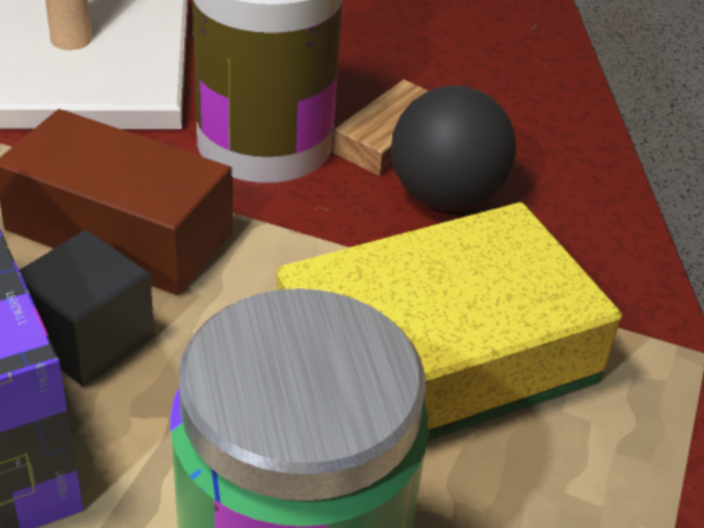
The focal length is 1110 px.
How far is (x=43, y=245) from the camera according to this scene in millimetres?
479

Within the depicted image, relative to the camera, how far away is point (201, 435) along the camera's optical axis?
285 millimetres

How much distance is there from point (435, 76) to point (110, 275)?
0.253m

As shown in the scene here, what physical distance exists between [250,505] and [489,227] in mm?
196

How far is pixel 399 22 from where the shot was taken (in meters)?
0.641

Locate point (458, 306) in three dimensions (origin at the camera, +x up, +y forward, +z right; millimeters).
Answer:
(-16, 413, 39)

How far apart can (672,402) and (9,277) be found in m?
0.255

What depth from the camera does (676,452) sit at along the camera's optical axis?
16.47 inches

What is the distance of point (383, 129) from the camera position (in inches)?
21.07

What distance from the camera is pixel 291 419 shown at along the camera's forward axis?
28.7 centimetres

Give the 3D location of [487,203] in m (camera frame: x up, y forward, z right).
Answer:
(0.029, 0.522, 0.064)

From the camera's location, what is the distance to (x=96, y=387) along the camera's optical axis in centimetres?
42.2

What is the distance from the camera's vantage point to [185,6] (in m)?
0.612
